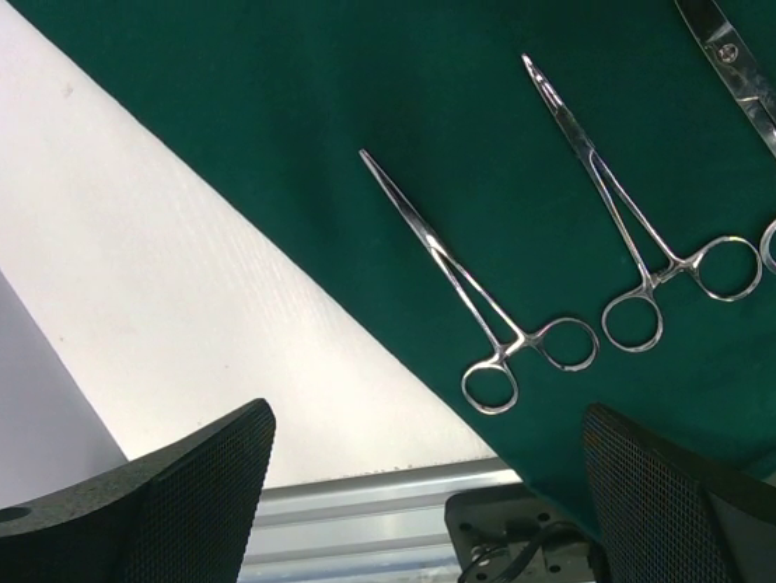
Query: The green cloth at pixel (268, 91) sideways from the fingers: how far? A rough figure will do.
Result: My estimate is 6cm left.
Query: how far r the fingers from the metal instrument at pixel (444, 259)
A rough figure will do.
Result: Around 9cm, I'd say.
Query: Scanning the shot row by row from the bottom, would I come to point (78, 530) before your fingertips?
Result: Yes.
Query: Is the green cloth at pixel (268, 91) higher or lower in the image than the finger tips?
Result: The green cloth at pixel (268, 91) is higher in the image.
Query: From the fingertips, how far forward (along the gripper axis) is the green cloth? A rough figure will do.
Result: 11cm more.
